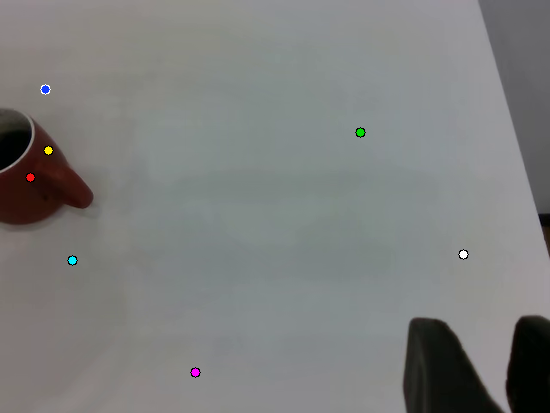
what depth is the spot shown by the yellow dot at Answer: Around 48.4 centimetres.
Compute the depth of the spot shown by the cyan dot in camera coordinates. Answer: Close to 50.3 centimetres.
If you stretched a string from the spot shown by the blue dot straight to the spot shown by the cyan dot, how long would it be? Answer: ~22.0 centimetres
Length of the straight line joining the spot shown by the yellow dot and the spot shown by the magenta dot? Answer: ~24.2 centimetres
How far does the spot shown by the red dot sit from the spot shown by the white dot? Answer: Around 40.6 centimetres.
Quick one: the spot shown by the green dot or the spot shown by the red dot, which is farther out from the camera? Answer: The spot shown by the green dot, it's more distant.
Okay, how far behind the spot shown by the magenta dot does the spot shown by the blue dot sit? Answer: The gap is 14.7 centimetres.
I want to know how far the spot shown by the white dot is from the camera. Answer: Approximately 50.9 centimetres.
